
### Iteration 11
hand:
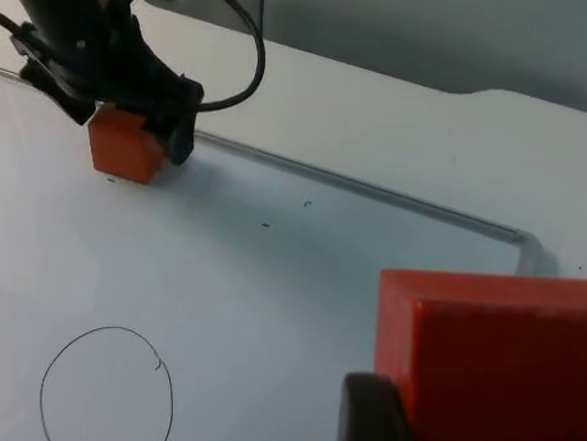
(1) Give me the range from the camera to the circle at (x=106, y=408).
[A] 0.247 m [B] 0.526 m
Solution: B
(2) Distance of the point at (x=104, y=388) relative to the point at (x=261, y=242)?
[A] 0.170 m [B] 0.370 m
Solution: A
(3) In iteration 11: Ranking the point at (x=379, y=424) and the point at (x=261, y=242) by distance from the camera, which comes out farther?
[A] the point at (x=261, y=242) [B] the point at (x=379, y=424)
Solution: A

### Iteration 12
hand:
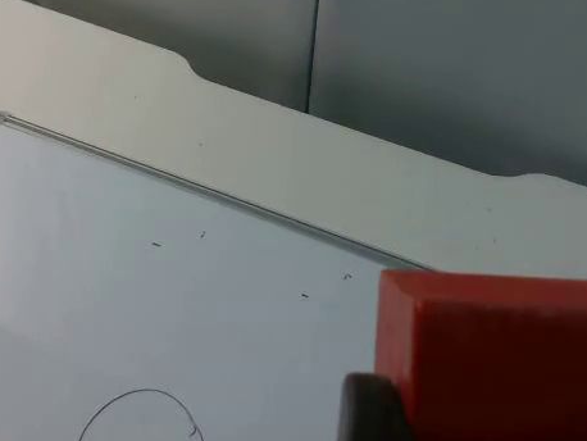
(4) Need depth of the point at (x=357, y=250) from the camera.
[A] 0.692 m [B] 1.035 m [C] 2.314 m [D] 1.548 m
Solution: A
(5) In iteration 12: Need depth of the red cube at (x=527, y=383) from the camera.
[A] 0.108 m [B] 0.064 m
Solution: A

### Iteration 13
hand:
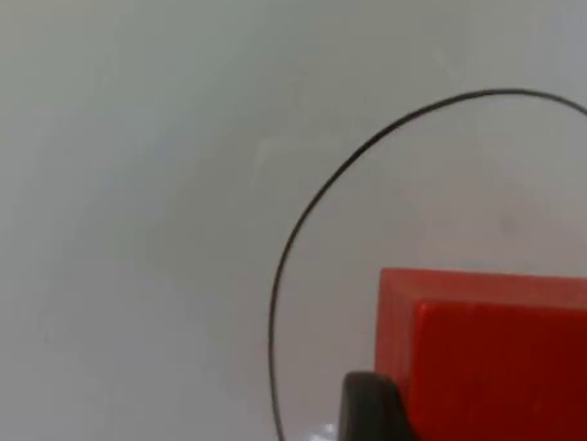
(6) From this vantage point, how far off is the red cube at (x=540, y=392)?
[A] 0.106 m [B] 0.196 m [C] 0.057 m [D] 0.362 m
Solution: A

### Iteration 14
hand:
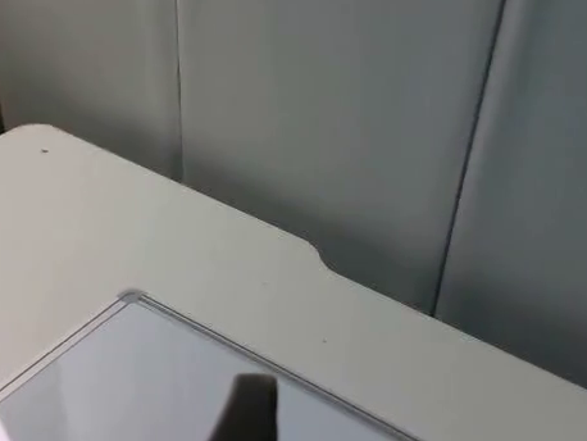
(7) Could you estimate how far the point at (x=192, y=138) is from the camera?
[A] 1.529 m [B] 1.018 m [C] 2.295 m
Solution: B
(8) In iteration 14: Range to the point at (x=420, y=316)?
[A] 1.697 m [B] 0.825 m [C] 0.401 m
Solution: B
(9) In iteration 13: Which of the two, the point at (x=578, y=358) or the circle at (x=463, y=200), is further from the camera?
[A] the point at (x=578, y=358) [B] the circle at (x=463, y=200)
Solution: B
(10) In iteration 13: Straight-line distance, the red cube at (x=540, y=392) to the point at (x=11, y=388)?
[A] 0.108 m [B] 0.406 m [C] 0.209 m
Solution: A
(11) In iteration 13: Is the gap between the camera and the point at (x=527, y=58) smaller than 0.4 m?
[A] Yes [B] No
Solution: A
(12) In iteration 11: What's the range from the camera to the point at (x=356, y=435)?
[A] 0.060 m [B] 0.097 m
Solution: B
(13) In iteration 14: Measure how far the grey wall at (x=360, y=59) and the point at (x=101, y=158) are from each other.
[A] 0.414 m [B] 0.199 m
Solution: A
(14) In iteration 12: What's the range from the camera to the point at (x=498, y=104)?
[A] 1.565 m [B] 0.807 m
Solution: B
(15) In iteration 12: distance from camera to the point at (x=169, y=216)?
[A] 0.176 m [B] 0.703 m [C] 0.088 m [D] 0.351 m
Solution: B
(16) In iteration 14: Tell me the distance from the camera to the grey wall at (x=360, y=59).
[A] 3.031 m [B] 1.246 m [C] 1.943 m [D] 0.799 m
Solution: D
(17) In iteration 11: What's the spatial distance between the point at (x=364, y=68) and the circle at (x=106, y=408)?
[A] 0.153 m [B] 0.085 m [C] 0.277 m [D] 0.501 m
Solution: D
